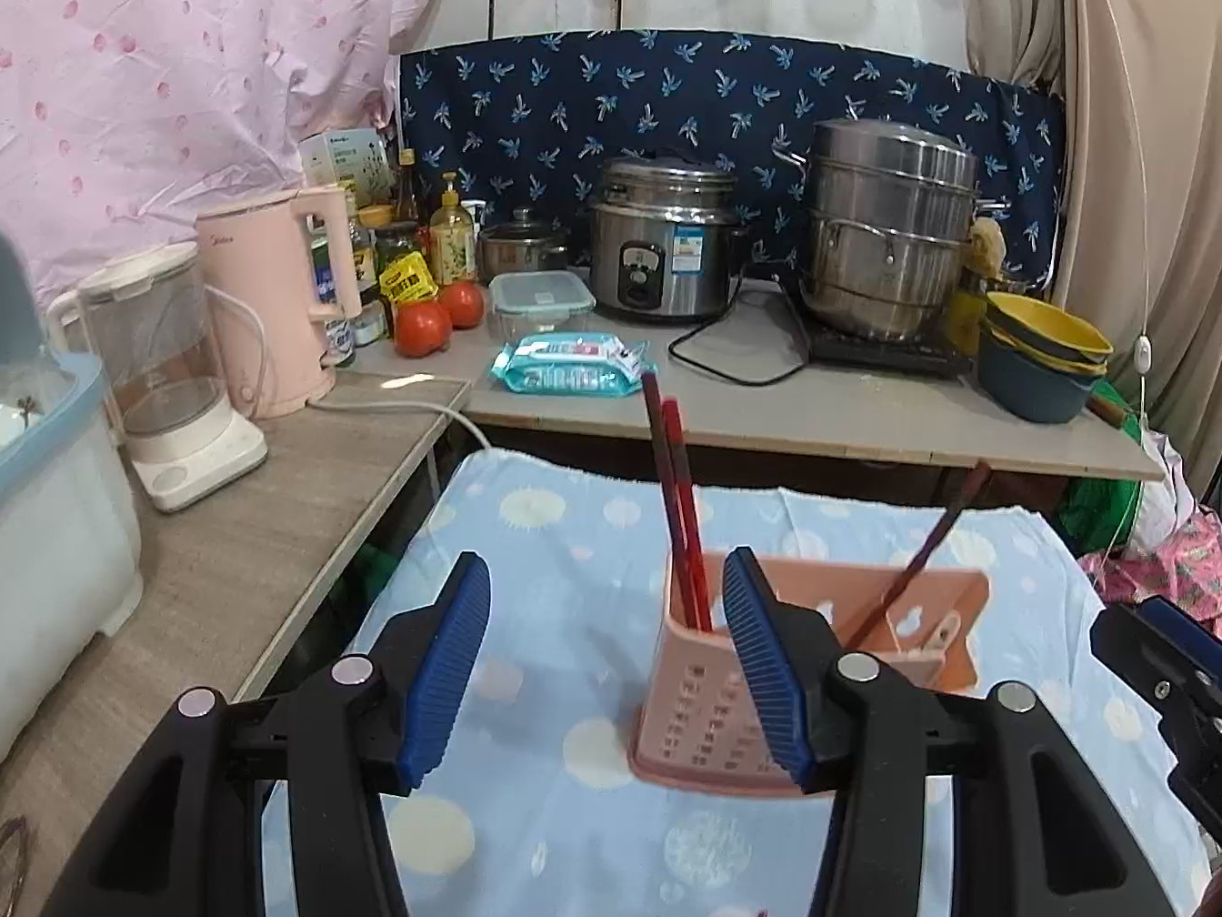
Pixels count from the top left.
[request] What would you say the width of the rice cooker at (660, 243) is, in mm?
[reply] around 235 mm
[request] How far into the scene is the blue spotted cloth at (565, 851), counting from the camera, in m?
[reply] around 0.243 m
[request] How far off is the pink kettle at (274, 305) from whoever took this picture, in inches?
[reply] around 20.5 in
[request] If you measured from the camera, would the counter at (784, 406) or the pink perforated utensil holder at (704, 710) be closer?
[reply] the pink perforated utensil holder
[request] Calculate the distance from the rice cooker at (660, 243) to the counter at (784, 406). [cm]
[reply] around 32.2 cm
